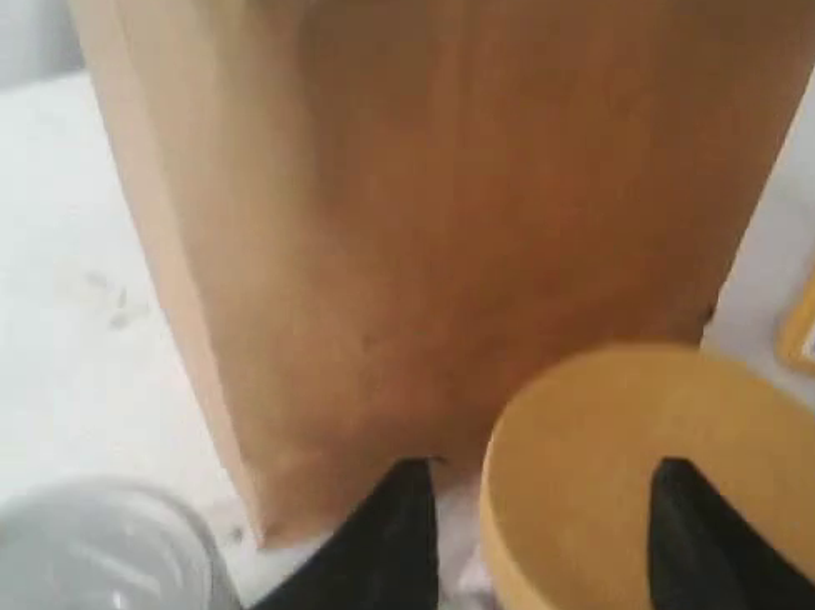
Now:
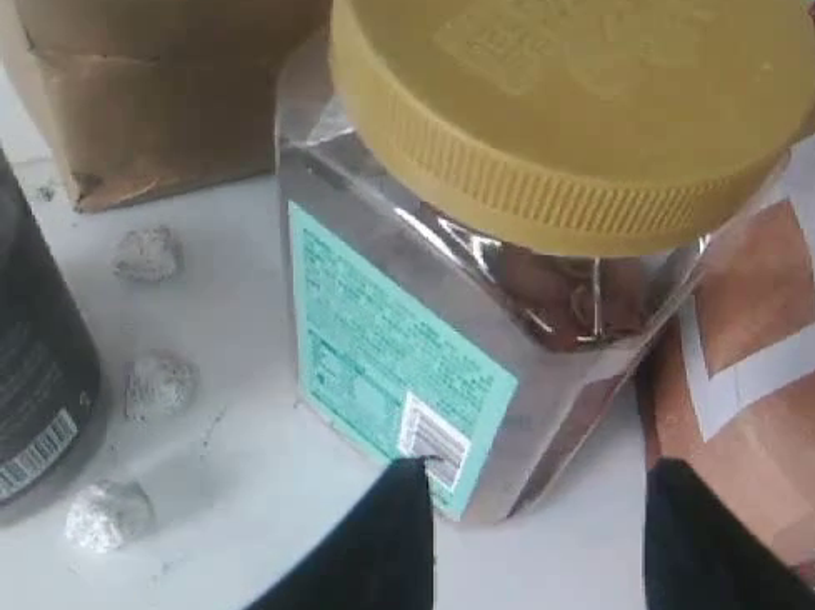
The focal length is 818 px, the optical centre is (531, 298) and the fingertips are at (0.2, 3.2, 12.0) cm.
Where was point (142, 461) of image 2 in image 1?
out of view
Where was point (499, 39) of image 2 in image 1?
[605, 540]
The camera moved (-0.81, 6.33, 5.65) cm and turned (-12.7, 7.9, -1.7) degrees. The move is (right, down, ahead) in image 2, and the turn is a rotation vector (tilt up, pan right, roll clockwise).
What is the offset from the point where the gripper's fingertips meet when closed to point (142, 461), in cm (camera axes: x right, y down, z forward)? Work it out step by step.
In image 1: out of view, so can't triangulate
Depth: about 23.9 cm
Right of the camera: about -11.2 cm
Down from the camera: about 4.7 cm
Offset = (right, down, depth) - fingertips = (-11.2, 4.7, 23.9) - (0.2, 3.2, 12.0) = (-11.4, 1.5, 11.9) cm
If I closed now, would that point be between the fingertips? no
